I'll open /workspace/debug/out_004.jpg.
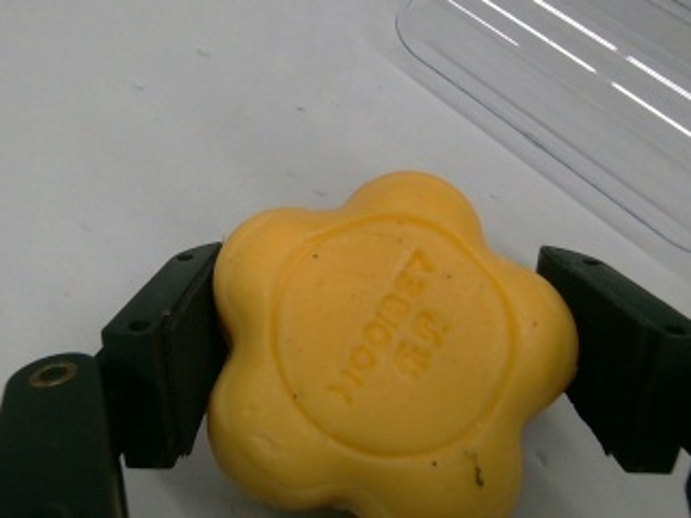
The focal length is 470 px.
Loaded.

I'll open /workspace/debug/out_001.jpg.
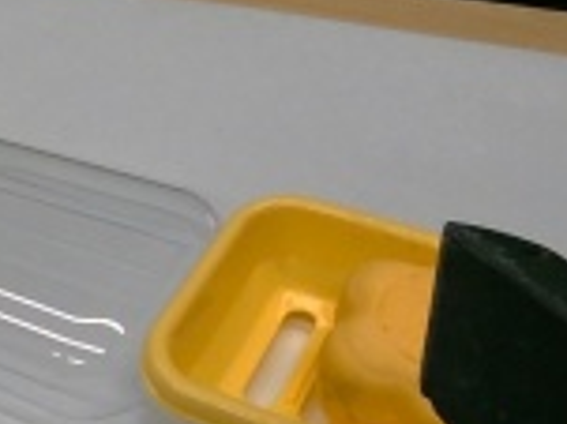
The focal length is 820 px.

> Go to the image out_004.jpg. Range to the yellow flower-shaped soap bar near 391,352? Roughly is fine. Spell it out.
Six centimetres
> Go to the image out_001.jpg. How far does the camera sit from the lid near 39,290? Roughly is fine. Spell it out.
Twenty-eight centimetres
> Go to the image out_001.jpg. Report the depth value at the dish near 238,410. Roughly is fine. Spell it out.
Twenty centimetres
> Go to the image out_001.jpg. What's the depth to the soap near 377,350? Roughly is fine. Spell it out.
Twenty-one centimetres
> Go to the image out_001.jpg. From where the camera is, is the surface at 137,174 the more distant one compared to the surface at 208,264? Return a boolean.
True
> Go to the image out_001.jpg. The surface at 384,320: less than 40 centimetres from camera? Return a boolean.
True
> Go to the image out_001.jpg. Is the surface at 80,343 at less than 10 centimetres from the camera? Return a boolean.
False
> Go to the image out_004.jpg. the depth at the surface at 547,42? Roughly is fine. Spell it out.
Sixteen centimetres
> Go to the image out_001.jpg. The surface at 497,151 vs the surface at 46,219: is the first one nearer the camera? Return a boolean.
False
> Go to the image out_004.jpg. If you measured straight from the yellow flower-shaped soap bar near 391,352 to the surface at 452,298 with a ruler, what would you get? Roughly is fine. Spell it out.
One centimetre
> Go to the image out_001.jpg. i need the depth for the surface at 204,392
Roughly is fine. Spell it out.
Twenty-one centimetres
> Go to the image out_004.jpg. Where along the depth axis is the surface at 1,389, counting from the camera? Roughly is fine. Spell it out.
Ten centimetres
